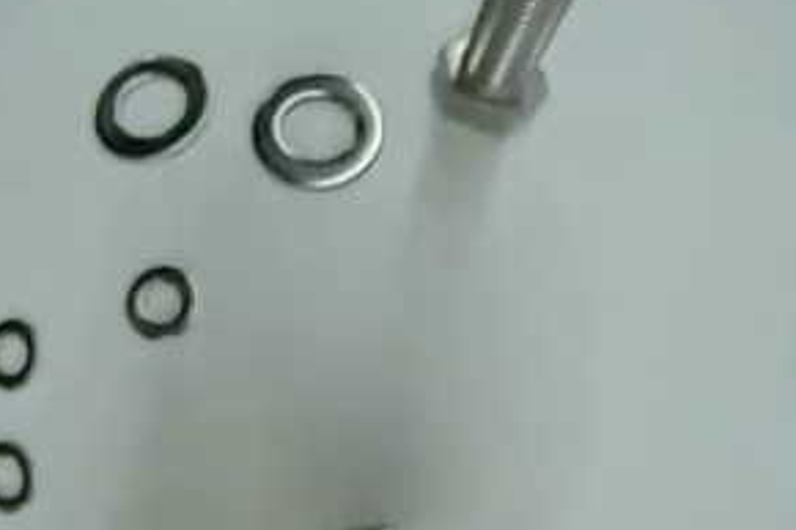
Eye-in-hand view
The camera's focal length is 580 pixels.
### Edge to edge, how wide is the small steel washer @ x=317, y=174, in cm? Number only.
3.6

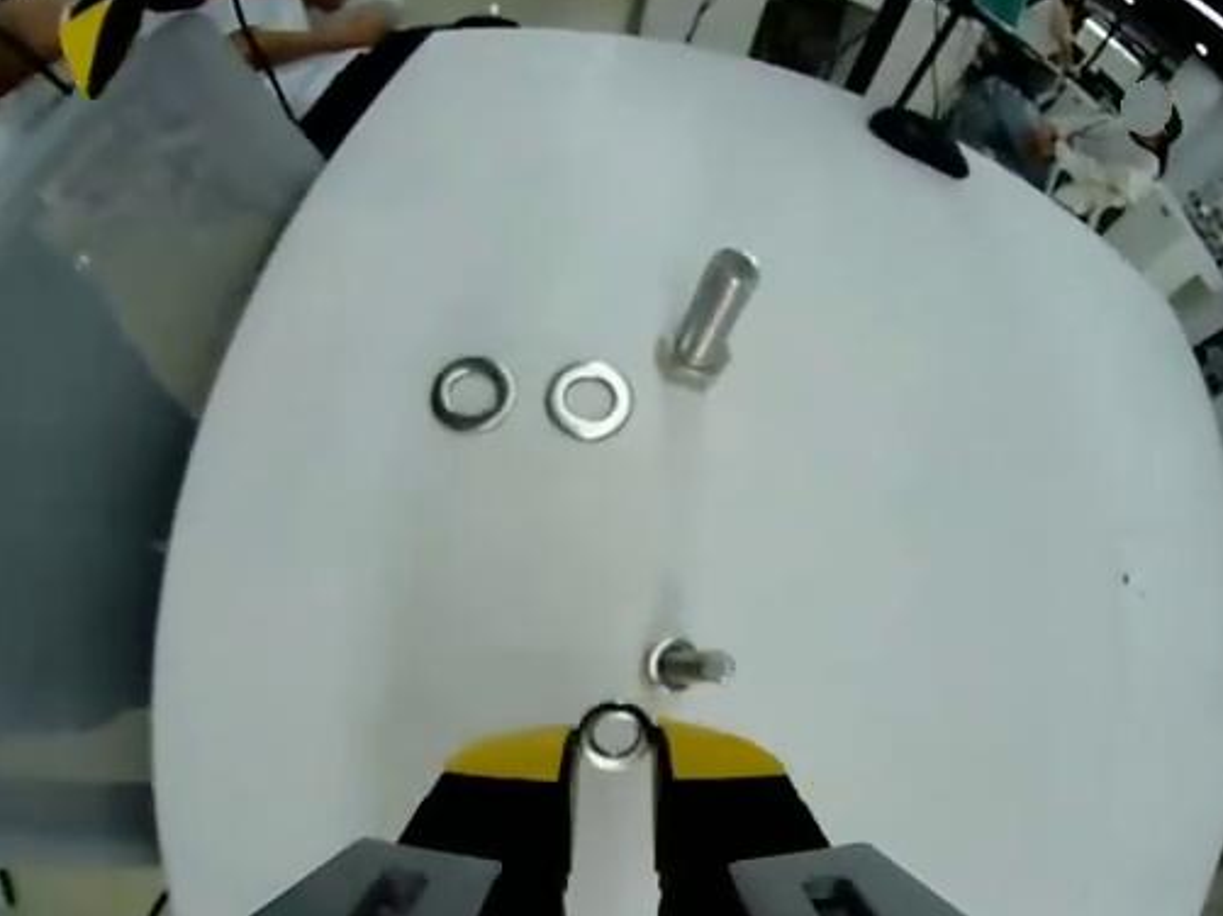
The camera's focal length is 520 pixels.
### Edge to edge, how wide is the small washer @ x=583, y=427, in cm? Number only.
3.5

